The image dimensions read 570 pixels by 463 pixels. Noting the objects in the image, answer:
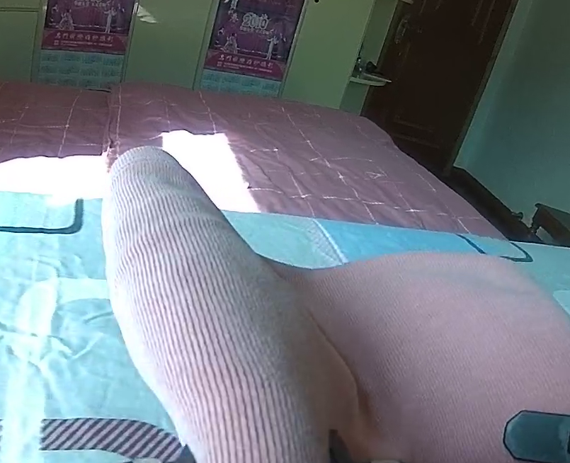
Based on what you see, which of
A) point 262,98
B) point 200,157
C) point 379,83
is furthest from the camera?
point 379,83

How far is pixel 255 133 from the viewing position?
155.9 centimetres

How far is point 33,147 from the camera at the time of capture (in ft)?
4.079

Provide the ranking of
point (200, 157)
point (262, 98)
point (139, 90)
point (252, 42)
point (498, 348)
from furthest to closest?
point (252, 42) → point (262, 98) → point (139, 90) → point (200, 157) → point (498, 348)

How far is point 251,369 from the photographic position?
0.403ft

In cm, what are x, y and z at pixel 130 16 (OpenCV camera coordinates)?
(-66.4, -97.2, 213.6)

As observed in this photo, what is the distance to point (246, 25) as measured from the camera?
232.0 centimetres

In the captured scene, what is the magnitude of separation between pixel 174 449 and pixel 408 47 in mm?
3191

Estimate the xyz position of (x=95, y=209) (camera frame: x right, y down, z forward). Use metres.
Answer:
(-0.178, -0.025, 0.478)

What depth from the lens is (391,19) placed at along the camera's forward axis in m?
2.953

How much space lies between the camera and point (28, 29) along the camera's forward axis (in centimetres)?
201.2

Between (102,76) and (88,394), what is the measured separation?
2205 mm

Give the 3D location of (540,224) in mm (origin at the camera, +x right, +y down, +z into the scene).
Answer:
(1232, -68, 2345)

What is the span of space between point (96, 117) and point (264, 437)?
5.078ft

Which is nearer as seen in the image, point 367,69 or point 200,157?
point 200,157

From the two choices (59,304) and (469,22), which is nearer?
(59,304)

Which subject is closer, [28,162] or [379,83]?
[28,162]

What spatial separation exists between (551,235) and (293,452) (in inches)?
98.99

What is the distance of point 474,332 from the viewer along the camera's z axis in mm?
204

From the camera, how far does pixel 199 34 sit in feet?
7.452

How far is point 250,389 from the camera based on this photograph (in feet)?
0.390

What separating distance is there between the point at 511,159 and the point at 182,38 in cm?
219.6
